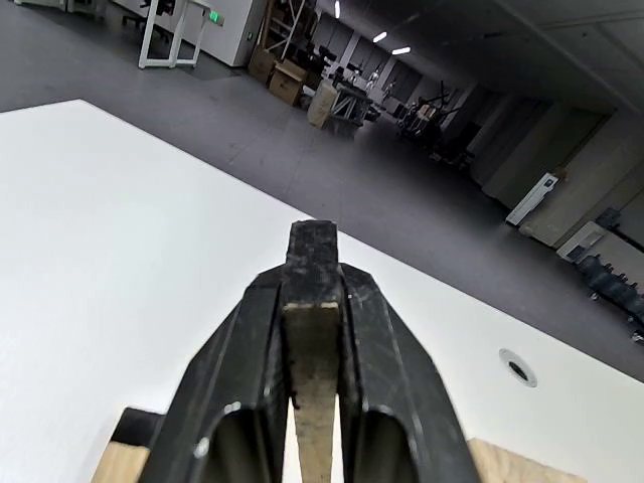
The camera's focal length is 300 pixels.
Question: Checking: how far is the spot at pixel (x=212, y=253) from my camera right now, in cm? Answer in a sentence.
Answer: From the lens, the spot at pixel (x=212, y=253) is about 31.0 cm away.

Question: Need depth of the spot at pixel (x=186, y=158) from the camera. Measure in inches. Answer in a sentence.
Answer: The camera sees the spot at pixel (x=186, y=158) at a depth of 16.9 in.

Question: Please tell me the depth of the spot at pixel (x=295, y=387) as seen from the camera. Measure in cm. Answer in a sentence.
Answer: Seen from the camera, the spot at pixel (x=295, y=387) lies at a depth of 7.6 cm.

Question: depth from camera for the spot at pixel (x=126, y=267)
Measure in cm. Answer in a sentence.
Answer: The spot at pixel (x=126, y=267) sits 24.8 cm from the camera.

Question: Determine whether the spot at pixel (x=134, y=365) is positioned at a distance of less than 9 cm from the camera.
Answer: no

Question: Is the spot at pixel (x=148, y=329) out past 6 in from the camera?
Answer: yes

